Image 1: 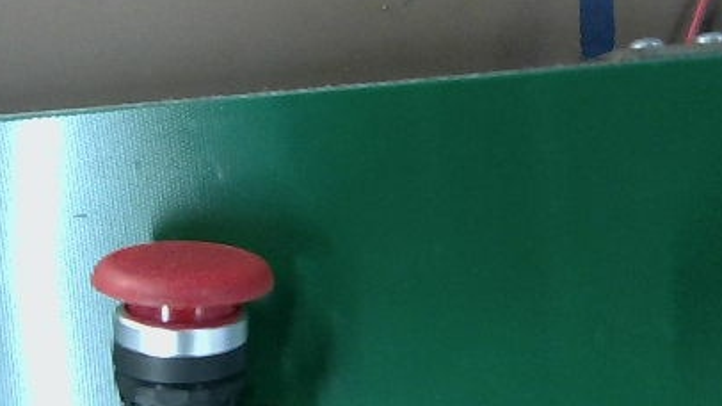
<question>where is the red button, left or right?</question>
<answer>left</answer>
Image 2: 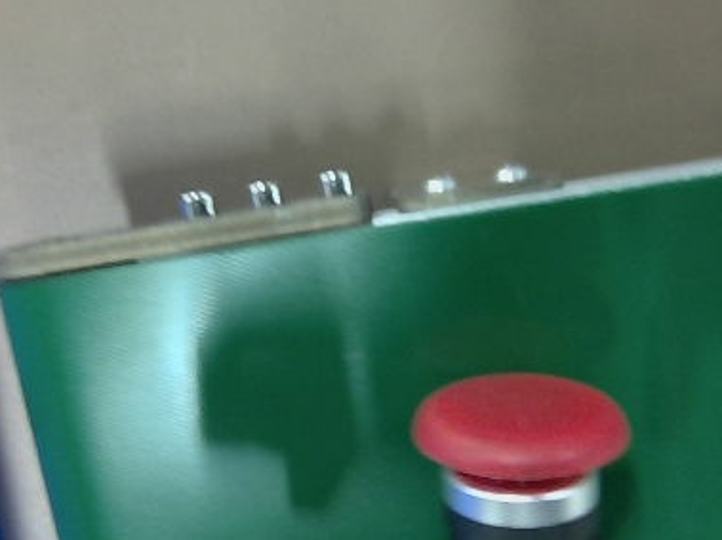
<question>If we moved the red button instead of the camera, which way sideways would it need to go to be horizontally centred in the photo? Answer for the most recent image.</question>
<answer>left</answer>
